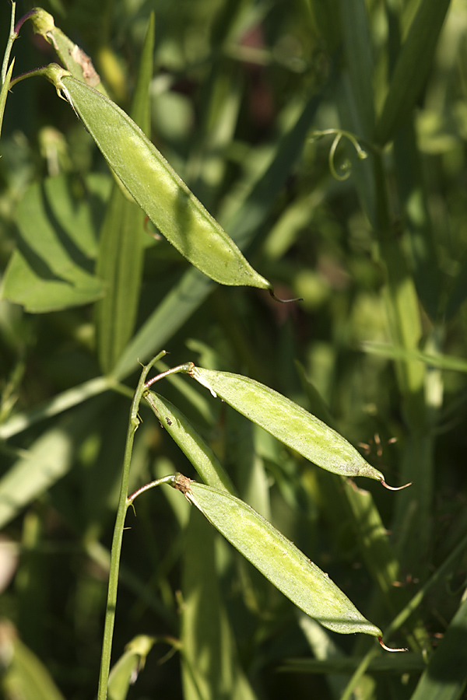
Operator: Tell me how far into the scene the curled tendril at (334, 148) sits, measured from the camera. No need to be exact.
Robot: 12 centimeters
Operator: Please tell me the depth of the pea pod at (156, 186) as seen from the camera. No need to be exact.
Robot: 10 centimeters
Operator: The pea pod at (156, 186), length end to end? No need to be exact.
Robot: 3 centimeters
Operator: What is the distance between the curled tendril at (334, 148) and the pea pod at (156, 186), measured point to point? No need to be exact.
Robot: 3 centimeters
